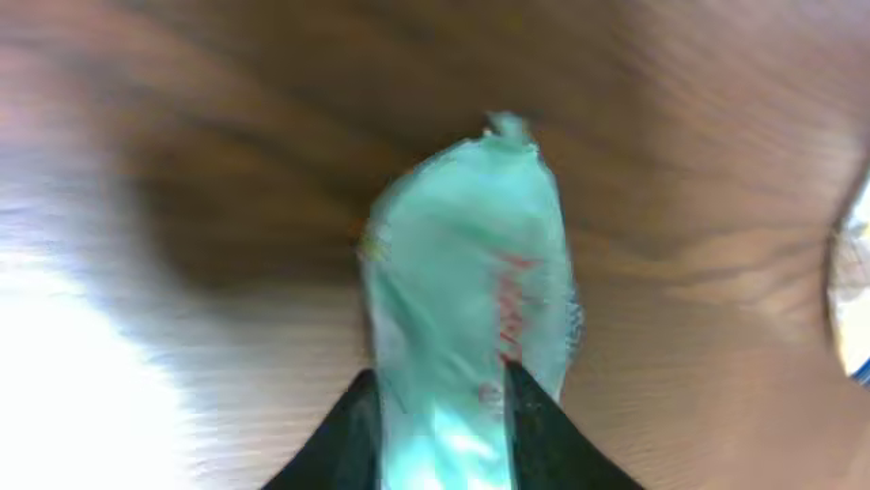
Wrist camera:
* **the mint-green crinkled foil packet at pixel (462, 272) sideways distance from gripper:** right: 0.3 in
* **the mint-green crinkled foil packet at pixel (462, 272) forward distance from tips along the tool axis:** 1.5 in
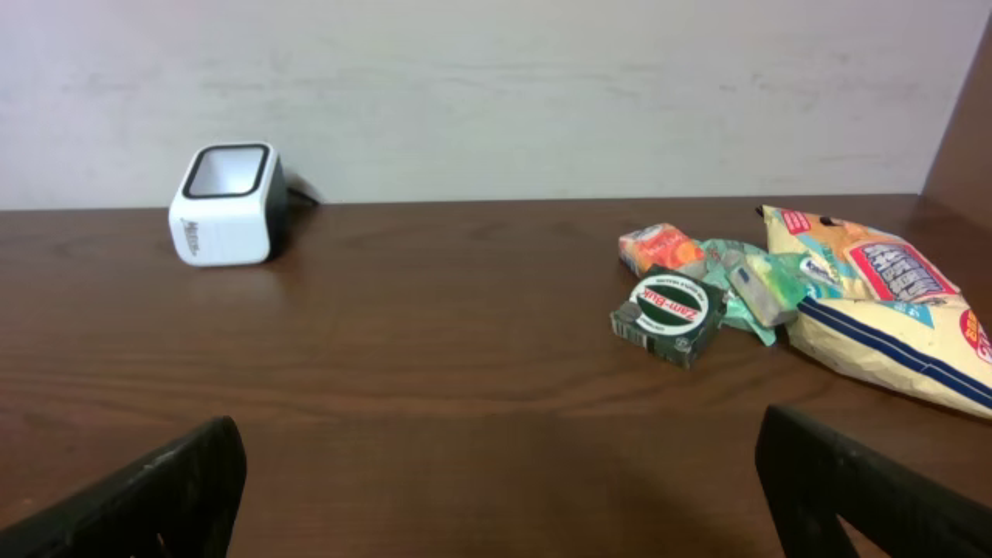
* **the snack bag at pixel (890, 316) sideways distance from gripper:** right: 10.0 in
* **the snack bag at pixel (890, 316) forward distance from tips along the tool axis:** 8.3 in
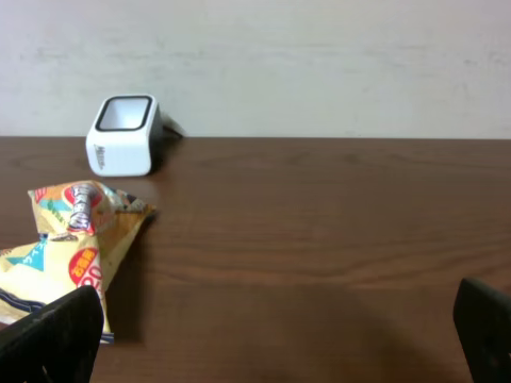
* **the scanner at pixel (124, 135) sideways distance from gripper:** left: 8.2 in
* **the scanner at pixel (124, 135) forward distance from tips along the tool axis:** 15.3 in
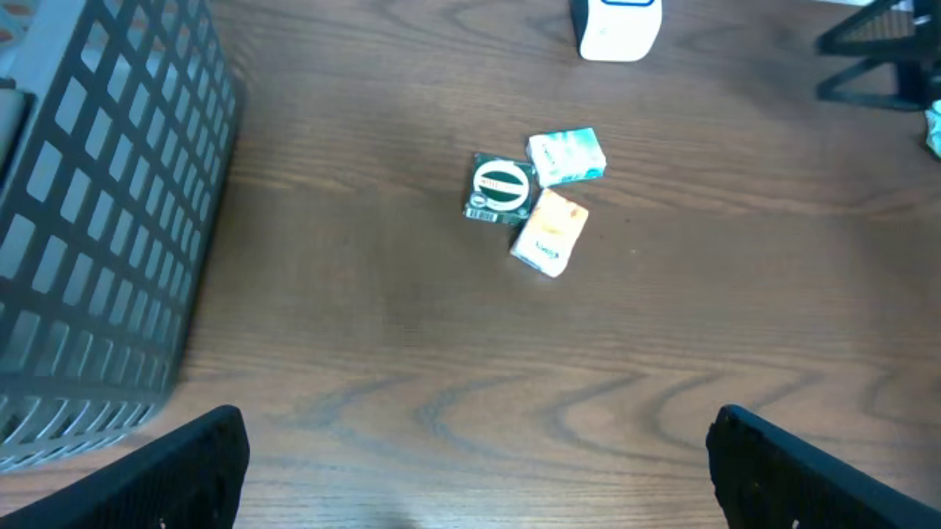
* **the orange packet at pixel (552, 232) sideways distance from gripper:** right: 2.9 in
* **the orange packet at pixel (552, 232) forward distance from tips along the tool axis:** 14.1 in
